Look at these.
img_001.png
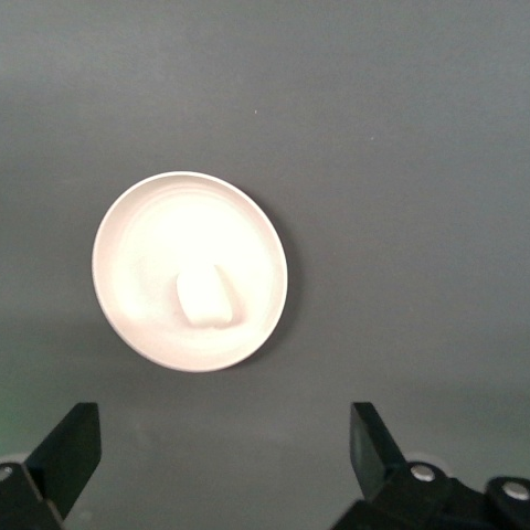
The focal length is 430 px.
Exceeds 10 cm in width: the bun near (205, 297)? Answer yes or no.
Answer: No
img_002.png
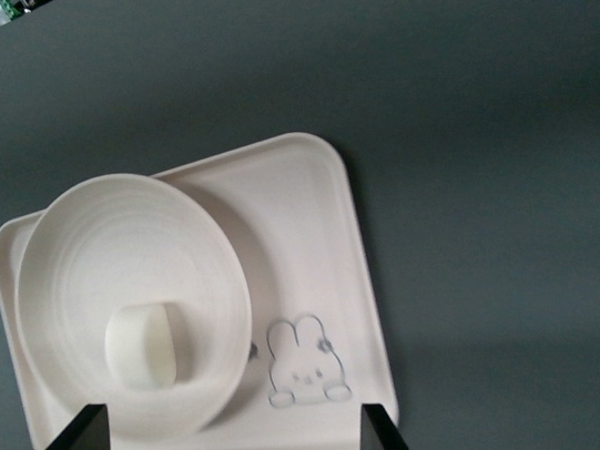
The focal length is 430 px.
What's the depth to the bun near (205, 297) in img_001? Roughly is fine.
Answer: Roughly 42 cm
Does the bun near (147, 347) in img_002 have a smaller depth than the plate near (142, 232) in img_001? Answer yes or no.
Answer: Yes
